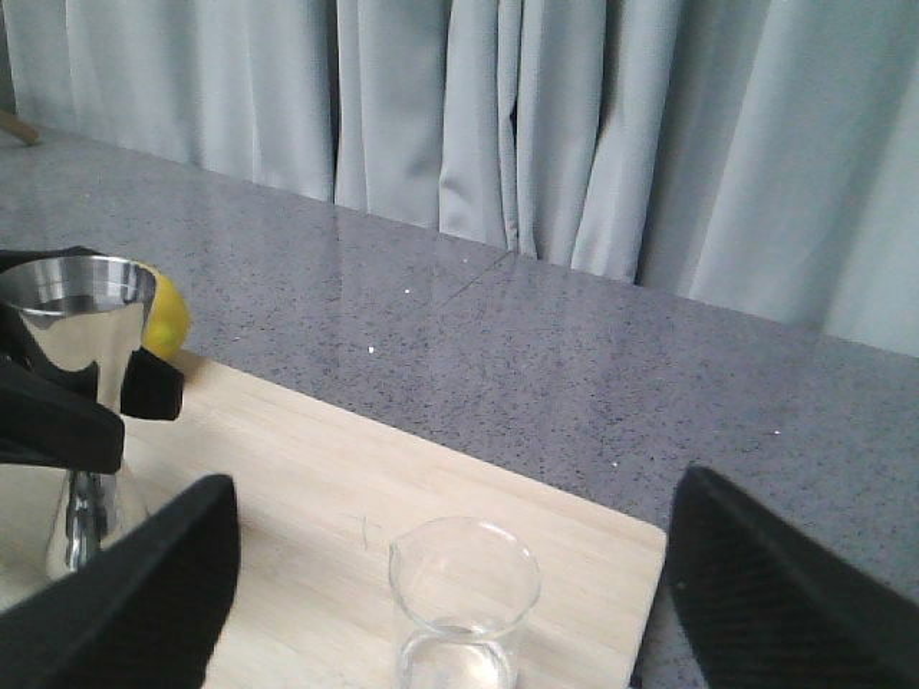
Q1. Is the lemon right of the gripper or left of it? Reply in plain English.
A1. To grasp the lemon, the jaws have to slide left.

Q2. How much more must the gripper move forward for its fingers to be level with the jigger? A rough figure will do. Reply in plain English.
A2. Looking down the gripper's axis, the fingertips are behind the jigger by 0.11 m.

Q3. how far ahead of the gripper tips is the lemon along its axis
A rough figure will do. Reply in plain English.
A3. Along the gripper's pointing direction, the lemon lies ahead of the fingertips by 0.27 m.

Q4. For alignment with the jigger, would you move the gripper left or right? Reply in plain English.
A4. To bring the tool in line with the jigger, nudge it left.

